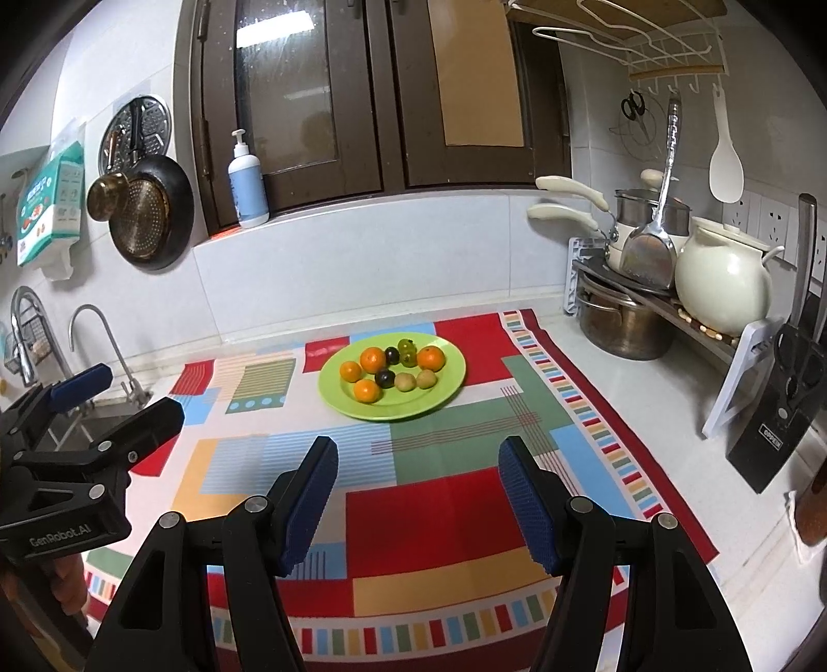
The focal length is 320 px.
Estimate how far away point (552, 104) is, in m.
0.458
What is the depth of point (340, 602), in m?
0.203
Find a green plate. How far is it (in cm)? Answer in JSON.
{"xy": [394, 405], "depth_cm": 41.7}
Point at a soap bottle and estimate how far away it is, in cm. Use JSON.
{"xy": [245, 169], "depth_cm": 40.9}
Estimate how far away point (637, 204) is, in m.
0.374
